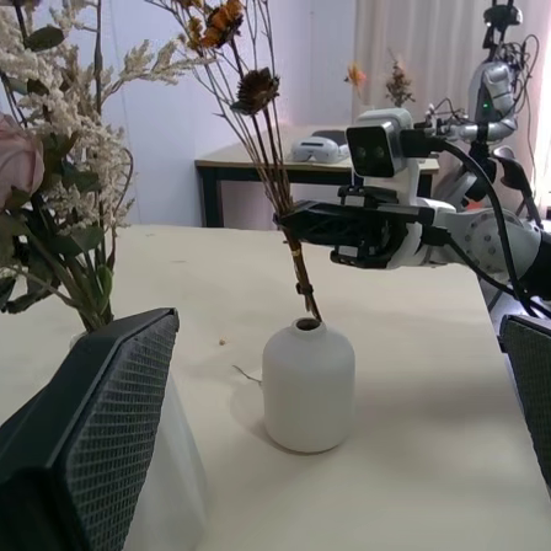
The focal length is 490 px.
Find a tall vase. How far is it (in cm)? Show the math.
Location: (309, 357)
Endpoints: (306, 452), (310, 319)
Size in the image = √((310 - 306)² + (452 - 319)²) = 133 px
Actual size ≈ 10.3 cm
Depth = focal length · actual size / size in the image = 490 · 10.3 / 133 = 37.9 cm
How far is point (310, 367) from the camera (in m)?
0.346
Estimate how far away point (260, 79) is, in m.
0.294
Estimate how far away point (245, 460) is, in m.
0.378
